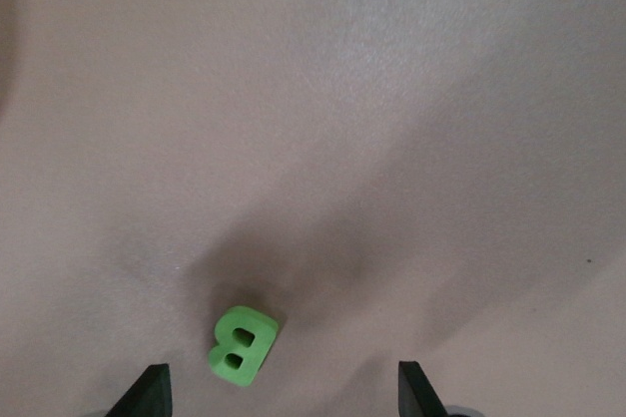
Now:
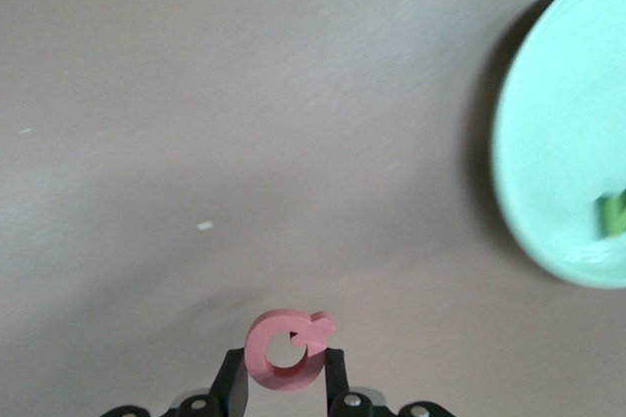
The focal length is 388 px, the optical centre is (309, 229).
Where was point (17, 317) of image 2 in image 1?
[401, 212]
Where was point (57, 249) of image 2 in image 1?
[431, 86]
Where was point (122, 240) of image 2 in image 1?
[518, 35]
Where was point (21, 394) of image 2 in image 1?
[430, 328]
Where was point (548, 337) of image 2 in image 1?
out of view
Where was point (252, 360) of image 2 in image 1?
moved
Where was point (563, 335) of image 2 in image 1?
out of view
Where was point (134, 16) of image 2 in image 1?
out of view
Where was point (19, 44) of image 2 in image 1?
out of view
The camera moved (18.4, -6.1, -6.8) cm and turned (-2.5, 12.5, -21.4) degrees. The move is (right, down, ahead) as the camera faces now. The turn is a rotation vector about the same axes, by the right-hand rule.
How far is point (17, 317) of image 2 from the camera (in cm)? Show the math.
In image 1: (401, 212)
Lens distortion: small
Without the rotation = (401, 212) rotated by (2.5, -12.5, 21.4) degrees = (320, 214)
Disparity in x = 320 - 17 = 303 px
Pixels from centre = 320 - 309 = 11 px
Depth = (focal length * move right - pixels from centre * move ahead) / disparity = (388 * 18.4 - 11 * (-6.8)) / 303 = (7139.2 - (-74.8)) / 303 = 7214 / 303 = 23.8 cm
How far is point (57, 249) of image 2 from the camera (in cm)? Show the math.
In image 1: (431, 86)
Lens distortion: small
Without the rotation = (431, 86) rotated by (2.5, -12.5, 21.4) degrees = (390, 113)
Disparity in x = 390 - 57 = 333 px
Pixels from centre = 390 - 309 = 81 px
Depth = (focal length * move right - pixels from centre * move ahead) / disparity = (388 * 18.4 - 81 * (-6.8)) / 333 = (7139.2 - (-550.8)) / 333 = 7690 / 333 = 23.1 cm
